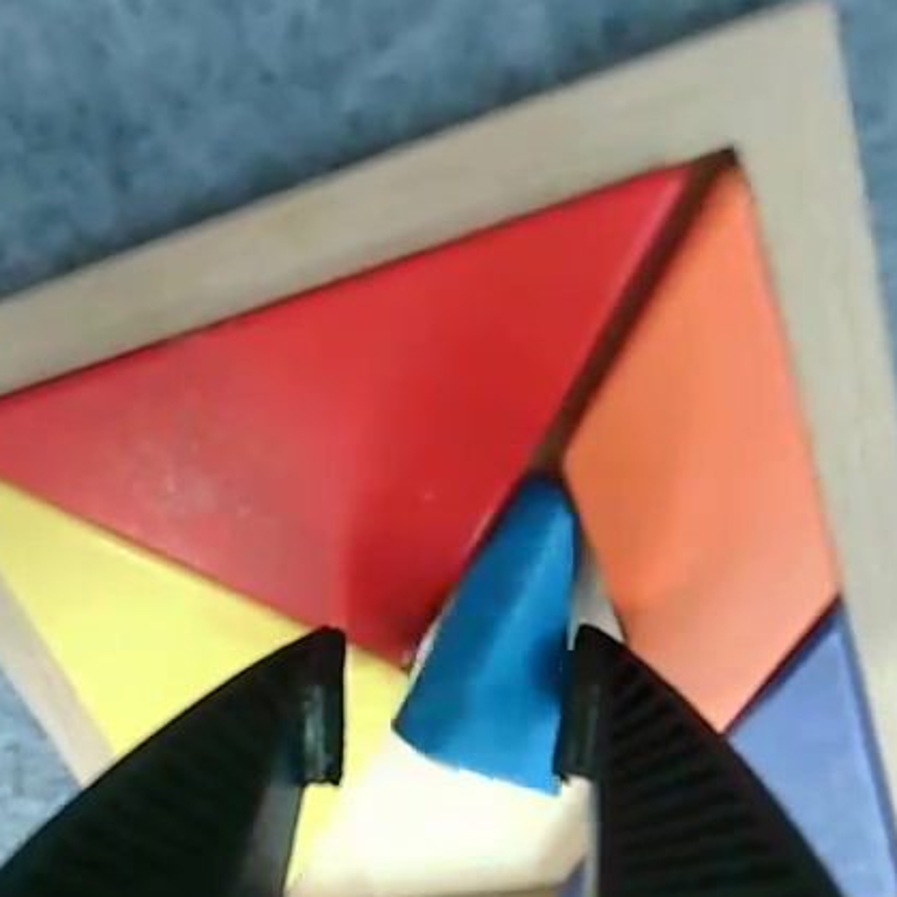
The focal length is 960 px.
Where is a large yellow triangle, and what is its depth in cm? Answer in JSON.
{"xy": [144, 634], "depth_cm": 13.1}
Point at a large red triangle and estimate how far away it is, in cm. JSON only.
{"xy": [320, 447], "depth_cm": 11.2}
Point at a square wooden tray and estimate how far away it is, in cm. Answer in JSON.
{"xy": [756, 86], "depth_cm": 8.9}
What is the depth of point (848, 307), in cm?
9.7
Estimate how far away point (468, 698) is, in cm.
11.2
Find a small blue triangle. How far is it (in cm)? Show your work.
Pixel: (483, 702)
Opposite edges: (474, 772), (495, 522)
Span in pixels = sqrt((495 - 474)^2 + (772 - 522)^2) = 251 px
Physical span ≈ 3.0 cm
Depth = focal length * physical span / span in pixels = 960 * 3.0 / 251 = 11.5 cm
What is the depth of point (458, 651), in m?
0.11
